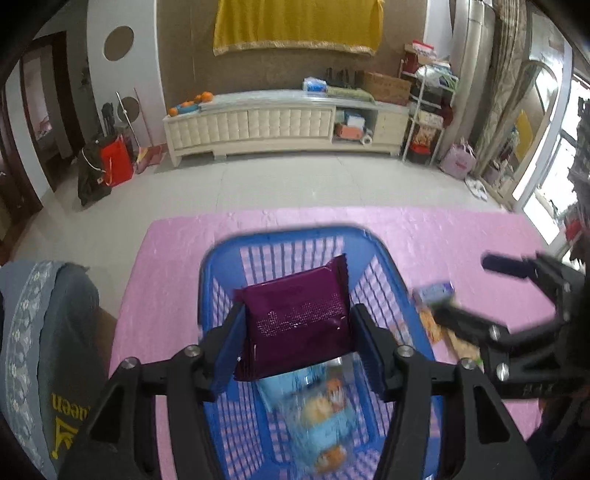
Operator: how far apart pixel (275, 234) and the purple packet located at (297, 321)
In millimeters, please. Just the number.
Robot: 126
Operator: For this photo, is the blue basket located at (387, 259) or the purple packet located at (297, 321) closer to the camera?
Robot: purple packet
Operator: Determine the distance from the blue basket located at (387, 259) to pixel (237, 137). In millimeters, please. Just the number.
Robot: 1382
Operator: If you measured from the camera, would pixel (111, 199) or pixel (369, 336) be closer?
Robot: pixel (369, 336)
